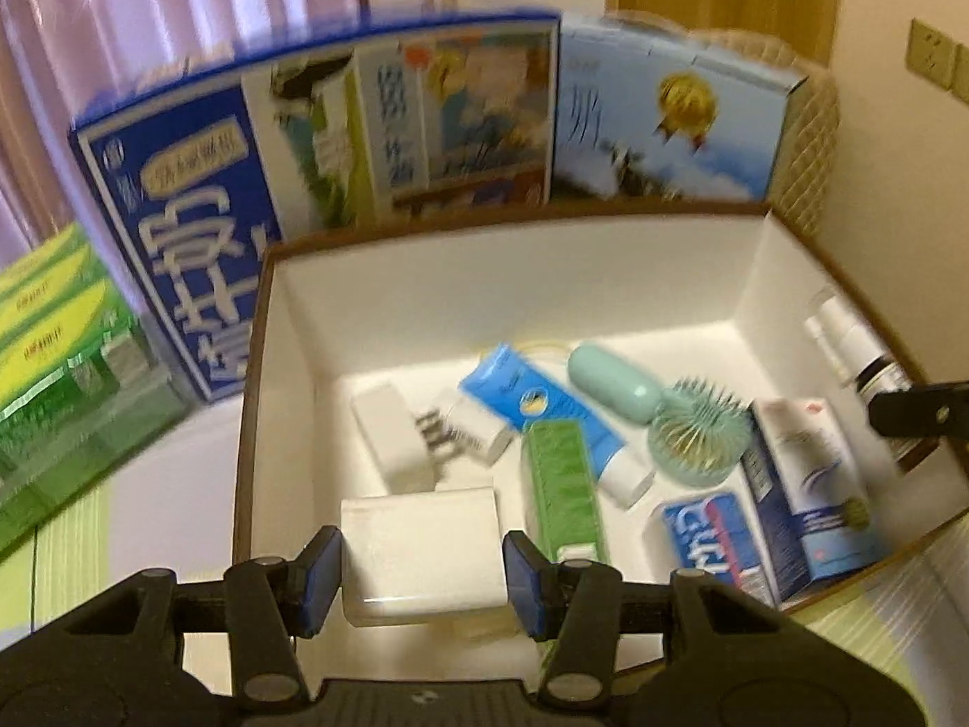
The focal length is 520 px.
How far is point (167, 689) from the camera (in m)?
0.055
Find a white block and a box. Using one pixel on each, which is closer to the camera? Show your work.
White block: pixel (423, 556), depth ≈ 15.0 cm
Box: pixel (373, 117), depth ≈ 25.0 cm
Depths: 15.0 < 25.0
Answer: white block
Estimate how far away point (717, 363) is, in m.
0.345
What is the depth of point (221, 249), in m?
0.275
